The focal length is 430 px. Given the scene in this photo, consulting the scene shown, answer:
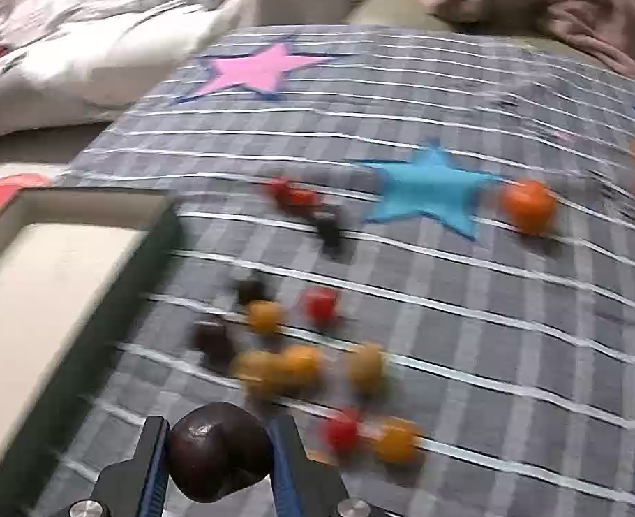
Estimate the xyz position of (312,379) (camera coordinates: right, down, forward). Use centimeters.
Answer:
(-0.2, 6.4, 22.4)

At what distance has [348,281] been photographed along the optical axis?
0.276 meters

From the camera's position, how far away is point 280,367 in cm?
21.8

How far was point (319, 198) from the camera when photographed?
0.328 meters

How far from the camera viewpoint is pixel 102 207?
13.59 inches

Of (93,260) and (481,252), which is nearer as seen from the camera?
(481,252)

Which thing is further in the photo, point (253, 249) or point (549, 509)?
point (253, 249)

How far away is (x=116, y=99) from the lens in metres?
1.304

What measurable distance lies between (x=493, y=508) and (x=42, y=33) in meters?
2.594

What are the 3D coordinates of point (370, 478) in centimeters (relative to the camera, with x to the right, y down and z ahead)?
(3.0, 10.5, 19.0)

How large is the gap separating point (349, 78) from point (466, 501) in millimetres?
443

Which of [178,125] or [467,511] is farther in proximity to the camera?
[178,125]

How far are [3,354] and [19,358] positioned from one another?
0.063 ft

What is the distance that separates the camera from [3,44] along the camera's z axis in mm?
1910

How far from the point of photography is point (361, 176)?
33.3 centimetres

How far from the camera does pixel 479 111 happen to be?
1.307 feet

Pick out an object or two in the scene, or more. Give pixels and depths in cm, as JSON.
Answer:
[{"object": "tray", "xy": [33, 290], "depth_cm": 30.3}, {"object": "dark plum", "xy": [218, 462], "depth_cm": 9.7}, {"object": "tangerine", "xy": [527, 205], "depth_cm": 27.0}]

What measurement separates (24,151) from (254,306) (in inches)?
89.26
